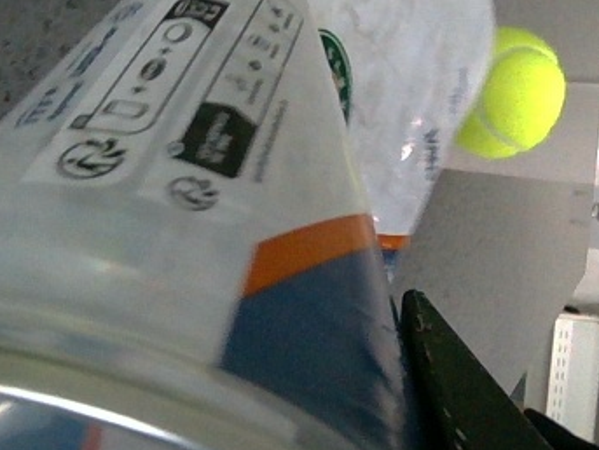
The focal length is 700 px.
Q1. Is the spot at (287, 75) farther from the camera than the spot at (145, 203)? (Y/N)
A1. Y

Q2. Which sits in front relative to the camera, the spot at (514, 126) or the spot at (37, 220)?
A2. Of the spot at (514, 126) and the spot at (37, 220), the one in front from the camera's view is the spot at (37, 220).

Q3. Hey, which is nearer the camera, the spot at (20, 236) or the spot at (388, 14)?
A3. Of the spot at (20, 236) and the spot at (388, 14), nearest the camera position is the spot at (20, 236).

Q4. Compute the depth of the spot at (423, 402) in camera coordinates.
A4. The camera sees the spot at (423, 402) at a depth of 7.8 cm.

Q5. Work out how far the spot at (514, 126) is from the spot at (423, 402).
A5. distance from the spot at (514, 126) to the spot at (423, 402) is roughly 28.0 cm

